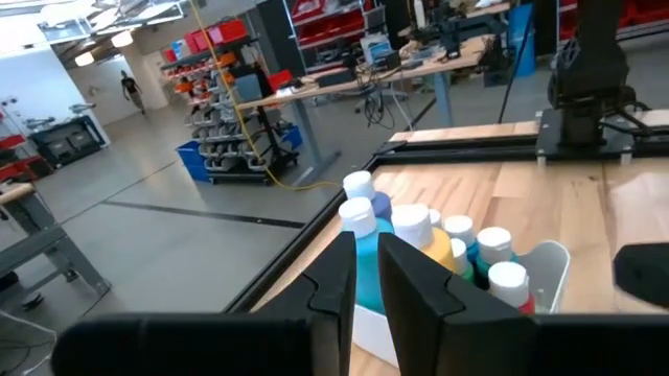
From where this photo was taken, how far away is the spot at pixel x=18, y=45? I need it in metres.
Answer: 4.818
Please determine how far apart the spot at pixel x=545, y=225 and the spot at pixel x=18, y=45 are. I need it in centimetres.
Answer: 687.1
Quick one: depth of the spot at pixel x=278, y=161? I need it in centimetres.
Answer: 321.0
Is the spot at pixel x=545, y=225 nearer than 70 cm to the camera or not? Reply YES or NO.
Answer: YES
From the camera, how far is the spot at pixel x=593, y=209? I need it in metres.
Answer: 0.430
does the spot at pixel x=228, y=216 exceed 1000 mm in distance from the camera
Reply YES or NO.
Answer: YES
